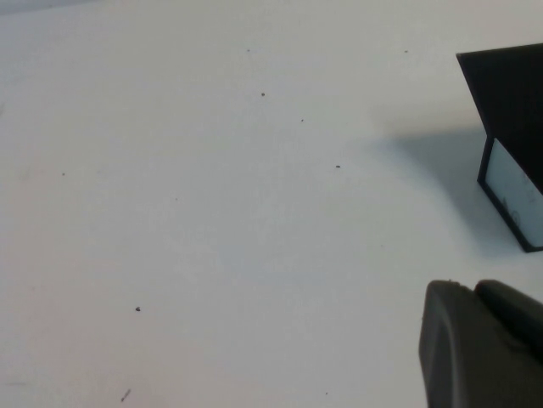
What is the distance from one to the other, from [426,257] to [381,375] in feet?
0.296

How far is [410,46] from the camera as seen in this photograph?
547mm

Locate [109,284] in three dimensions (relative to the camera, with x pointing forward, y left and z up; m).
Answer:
(0.352, 0.108, -0.050)

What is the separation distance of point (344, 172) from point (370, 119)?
0.078m

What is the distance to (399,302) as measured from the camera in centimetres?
30.7

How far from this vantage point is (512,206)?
0.332 metres

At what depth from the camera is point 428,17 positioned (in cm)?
59.2

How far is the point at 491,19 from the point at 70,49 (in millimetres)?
516

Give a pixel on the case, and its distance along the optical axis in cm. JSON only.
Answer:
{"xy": [512, 127], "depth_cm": 31.4}

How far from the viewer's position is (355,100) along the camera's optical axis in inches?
19.00

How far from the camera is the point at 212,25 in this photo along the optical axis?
67.3 cm

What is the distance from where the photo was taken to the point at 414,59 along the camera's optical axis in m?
0.525

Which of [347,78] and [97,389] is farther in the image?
[347,78]

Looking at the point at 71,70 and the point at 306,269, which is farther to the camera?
the point at 71,70

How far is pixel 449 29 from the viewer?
0.562m

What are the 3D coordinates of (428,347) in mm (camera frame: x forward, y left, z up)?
(105, -33, -28)

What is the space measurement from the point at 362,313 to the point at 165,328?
0.121 metres
